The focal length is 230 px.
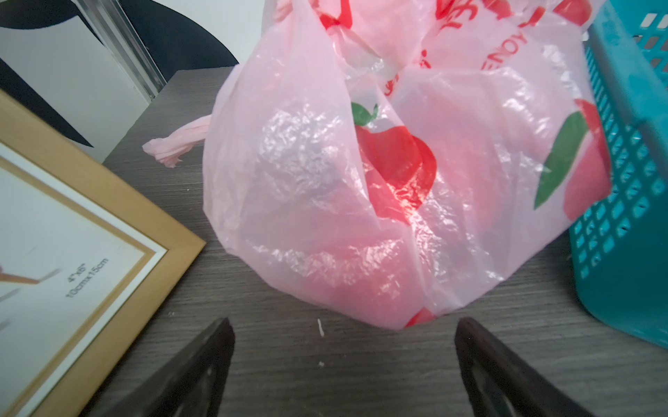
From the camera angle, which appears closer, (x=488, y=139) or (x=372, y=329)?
(x=488, y=139)

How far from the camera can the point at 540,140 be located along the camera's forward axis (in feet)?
0.305

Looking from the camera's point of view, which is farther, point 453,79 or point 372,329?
point 372,329

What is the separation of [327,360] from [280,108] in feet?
0.425

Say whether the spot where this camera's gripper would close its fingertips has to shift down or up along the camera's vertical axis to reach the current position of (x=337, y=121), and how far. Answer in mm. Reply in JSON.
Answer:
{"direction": "up", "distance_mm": 80}

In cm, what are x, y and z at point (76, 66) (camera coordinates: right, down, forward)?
(-34.9, -16.8, 31.0)

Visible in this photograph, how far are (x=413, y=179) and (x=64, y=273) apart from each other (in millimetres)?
182

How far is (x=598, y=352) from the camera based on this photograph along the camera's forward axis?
0.132 meters

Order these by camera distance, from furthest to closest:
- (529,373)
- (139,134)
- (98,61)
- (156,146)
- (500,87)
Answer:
1. (98,61)
2. (139,134)
3. (156,146)
4. (500,87)
5. (529,373)

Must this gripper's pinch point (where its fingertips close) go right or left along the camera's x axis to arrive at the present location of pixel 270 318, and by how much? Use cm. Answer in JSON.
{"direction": "left", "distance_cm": 4.4}

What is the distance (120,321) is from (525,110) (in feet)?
0.752

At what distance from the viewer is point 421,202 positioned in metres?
0.095

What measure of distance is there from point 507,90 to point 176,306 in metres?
0.217

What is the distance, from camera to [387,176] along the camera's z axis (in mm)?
97

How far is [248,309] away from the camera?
0.507ft

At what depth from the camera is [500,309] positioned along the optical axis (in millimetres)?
148

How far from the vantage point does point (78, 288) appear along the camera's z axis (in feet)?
0.414

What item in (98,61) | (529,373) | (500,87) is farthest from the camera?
(98,61)

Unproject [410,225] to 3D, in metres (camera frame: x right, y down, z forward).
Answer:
(0.029, 0.009, 0.093)

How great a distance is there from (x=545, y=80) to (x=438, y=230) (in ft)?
0.235

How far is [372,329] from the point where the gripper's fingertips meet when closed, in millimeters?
58

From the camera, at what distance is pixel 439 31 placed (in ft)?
0.354

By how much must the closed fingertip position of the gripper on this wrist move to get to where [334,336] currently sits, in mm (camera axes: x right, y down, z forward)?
(-3, 27, 48)

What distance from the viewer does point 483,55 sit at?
0.316 ft

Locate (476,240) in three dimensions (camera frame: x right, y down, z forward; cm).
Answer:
(5.6, 1.5, 9.5)

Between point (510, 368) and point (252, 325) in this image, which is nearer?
point (510, 368)

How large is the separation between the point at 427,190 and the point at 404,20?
0.261 feet
